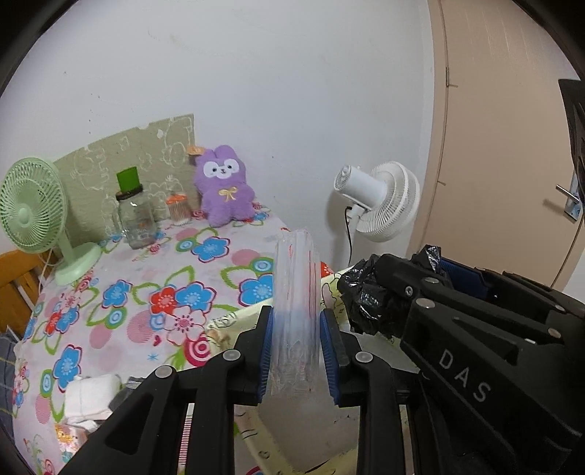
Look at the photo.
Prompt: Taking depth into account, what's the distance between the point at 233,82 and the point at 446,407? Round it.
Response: 71 cm.

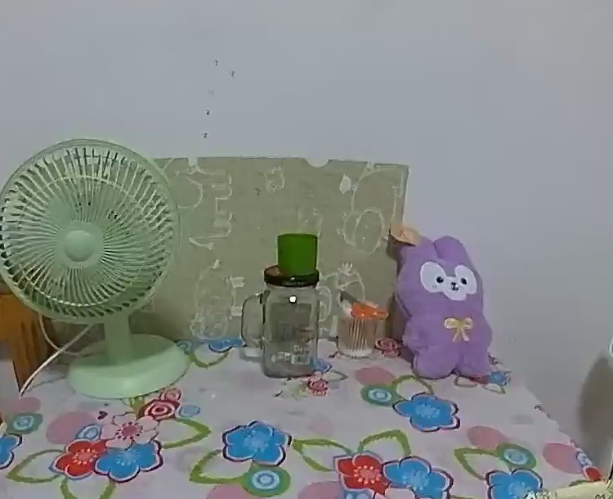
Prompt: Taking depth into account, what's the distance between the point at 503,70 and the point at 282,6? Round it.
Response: 36 cm.

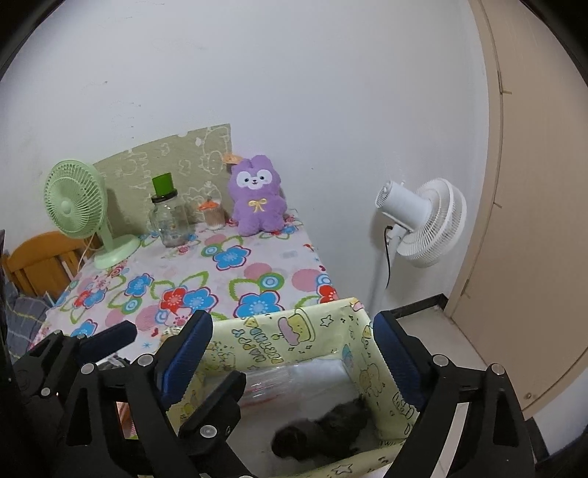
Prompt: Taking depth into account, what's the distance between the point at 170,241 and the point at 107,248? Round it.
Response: 24 cm.

